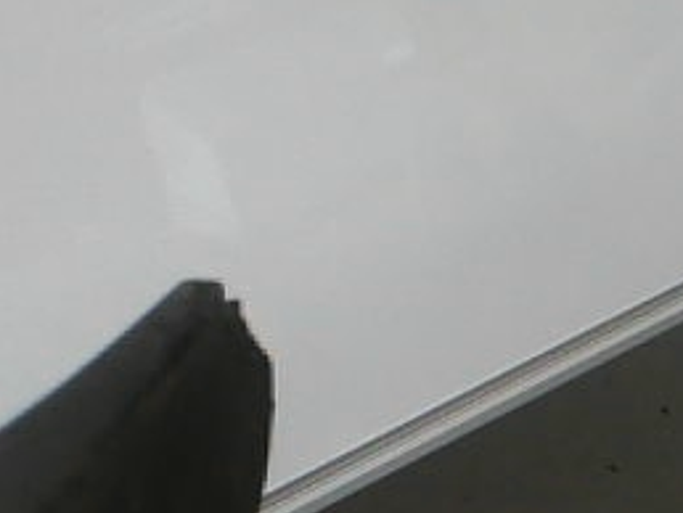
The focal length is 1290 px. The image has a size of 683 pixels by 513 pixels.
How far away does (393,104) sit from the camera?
383 millimetres

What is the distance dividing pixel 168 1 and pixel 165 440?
25.1 cm

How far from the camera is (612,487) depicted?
115.0 centimetres

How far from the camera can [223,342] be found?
11.6 centimetres

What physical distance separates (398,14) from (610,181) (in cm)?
11.0

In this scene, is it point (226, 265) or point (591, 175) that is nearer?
point (226, 265)

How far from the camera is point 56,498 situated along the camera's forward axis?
88 mm

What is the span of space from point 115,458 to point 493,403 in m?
0.384

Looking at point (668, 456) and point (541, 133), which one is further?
point (668, 456)

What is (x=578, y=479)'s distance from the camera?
115.5 centimetres

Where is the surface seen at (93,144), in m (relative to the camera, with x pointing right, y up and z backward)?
(-0.065, 0.030, -0.357)

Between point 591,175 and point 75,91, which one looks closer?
point 75,91

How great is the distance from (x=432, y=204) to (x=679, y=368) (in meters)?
0.826

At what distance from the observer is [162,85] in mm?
353

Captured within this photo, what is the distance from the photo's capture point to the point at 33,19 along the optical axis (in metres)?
0.330

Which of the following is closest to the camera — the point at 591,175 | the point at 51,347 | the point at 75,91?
the point at 75,91

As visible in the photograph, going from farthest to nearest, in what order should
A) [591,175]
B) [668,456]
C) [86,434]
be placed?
[668,456] → [591,175] → [86,434]

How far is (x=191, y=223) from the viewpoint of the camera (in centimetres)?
38.3

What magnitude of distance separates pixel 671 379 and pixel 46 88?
928 mm

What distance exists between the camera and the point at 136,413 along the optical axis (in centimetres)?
10.1

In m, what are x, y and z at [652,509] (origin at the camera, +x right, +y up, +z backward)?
(0.270, -0.218, -1.142)

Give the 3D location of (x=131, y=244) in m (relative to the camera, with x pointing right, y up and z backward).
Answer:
(-0.059, 0.004, -0.380)

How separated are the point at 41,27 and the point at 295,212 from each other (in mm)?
97
